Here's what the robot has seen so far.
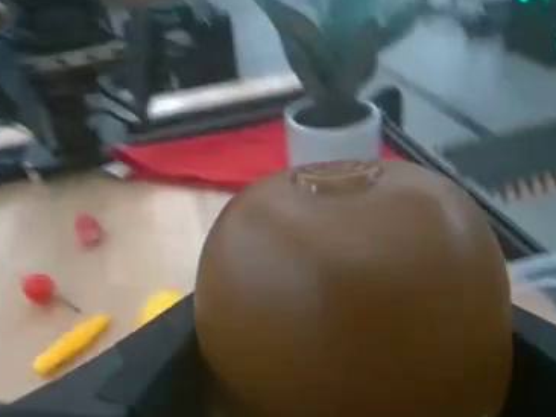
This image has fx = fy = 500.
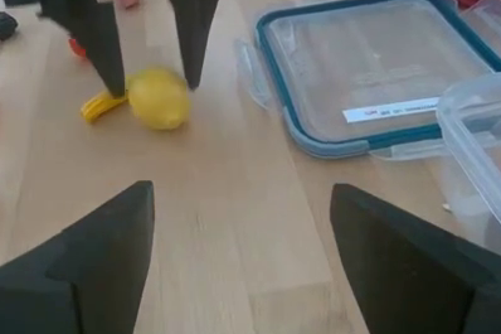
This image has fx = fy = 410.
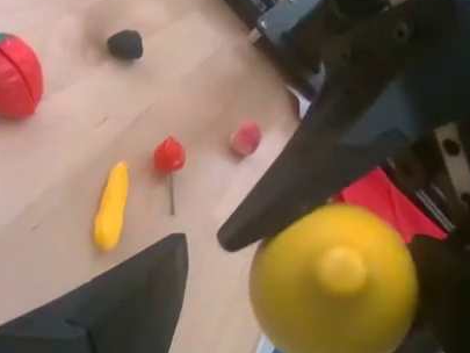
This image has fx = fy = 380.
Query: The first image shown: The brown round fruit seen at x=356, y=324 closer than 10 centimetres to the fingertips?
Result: yep
